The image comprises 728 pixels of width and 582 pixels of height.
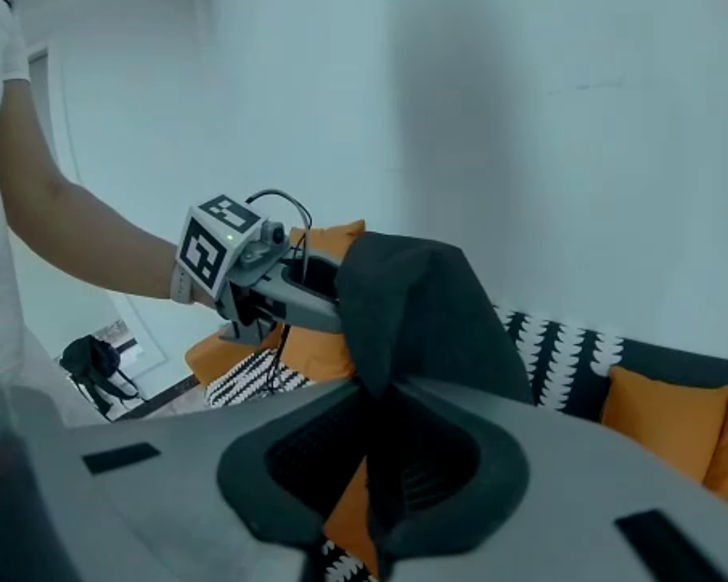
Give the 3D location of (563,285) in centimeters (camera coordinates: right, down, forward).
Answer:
(33.0, 0.3, 33.1)

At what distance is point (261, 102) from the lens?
28.37 inches

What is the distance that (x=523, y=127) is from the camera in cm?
25.3

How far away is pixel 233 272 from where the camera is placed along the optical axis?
21.6 cm

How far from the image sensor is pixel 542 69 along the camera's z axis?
18.6 cm

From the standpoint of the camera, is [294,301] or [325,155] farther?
[325,155]

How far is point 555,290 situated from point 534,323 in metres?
0.075

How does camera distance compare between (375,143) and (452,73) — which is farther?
(375,143)

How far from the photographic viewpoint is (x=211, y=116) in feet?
3.482

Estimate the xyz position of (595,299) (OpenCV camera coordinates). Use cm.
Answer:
(36.8, 3.1, 29.7)

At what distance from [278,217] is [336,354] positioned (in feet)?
2.340

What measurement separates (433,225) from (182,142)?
146.2 cm

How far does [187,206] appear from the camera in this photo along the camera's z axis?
1164 mm

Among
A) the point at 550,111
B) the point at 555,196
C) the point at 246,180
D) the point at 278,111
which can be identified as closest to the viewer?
the point at 550,111

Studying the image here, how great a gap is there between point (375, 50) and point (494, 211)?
399 millimetres

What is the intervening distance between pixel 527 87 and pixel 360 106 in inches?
13.98

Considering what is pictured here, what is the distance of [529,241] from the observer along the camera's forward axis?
0.341m

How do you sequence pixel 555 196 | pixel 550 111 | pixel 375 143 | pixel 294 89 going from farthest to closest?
pixel 294 89, pixel 375 143, pixel 555 196, pixel 550 111

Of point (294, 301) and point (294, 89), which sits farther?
point (294, 89)

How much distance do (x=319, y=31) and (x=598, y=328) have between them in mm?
881

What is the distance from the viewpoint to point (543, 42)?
160mm

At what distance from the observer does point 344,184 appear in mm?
618

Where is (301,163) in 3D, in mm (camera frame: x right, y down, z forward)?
(-214, -412, 717)
